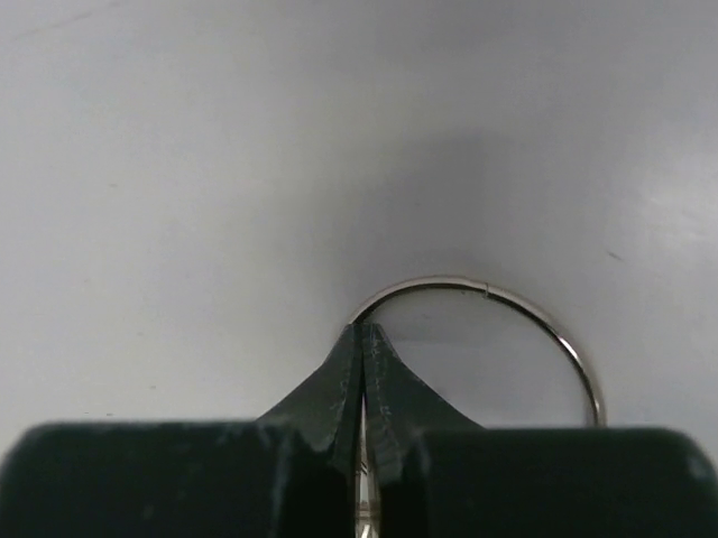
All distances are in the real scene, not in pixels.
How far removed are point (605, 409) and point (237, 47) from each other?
0.480 feet

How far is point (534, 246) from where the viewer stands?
4.90 inches

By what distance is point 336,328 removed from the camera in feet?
0.515

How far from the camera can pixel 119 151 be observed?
17.3cm

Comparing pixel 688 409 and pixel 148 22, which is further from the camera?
pixel 148 22

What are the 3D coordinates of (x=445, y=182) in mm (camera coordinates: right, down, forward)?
(23, -23, 129)

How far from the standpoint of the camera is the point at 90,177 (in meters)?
0.183

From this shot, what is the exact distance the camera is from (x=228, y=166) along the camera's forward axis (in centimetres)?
15.6

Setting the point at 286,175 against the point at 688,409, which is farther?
the point at 286,175

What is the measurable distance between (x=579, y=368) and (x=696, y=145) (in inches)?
2.40

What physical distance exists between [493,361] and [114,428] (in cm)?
12.0

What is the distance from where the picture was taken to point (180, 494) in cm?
3.0

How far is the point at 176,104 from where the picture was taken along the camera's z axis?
0.517ft

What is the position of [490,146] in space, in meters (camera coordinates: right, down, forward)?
(0.033, -0.031, 0.122)

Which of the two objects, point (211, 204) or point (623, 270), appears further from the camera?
point (211, 204)

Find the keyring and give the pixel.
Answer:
[568,342]

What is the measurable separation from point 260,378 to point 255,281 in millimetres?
37

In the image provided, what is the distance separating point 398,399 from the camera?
8.5 cm
